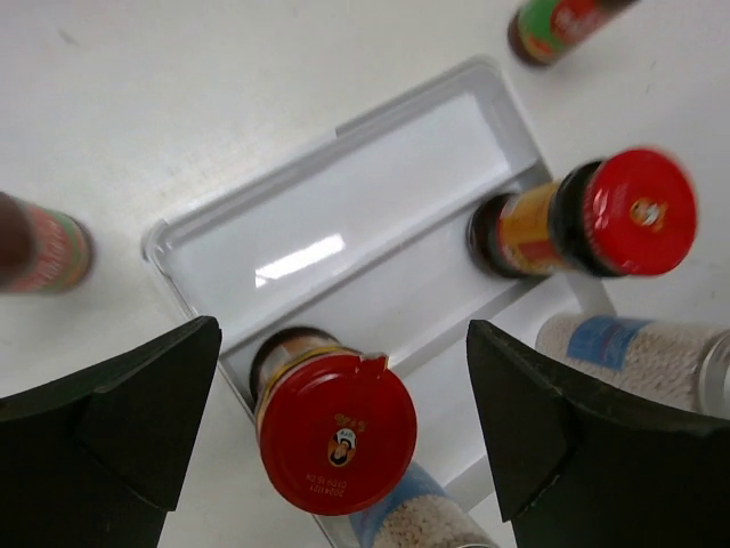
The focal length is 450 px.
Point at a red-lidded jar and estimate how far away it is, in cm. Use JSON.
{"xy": [335, 413], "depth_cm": 17.9}
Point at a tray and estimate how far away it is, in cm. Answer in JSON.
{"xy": [340, 242], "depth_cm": 31.9}
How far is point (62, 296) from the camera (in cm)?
28.4
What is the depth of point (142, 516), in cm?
10.0
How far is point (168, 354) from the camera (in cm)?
11.3
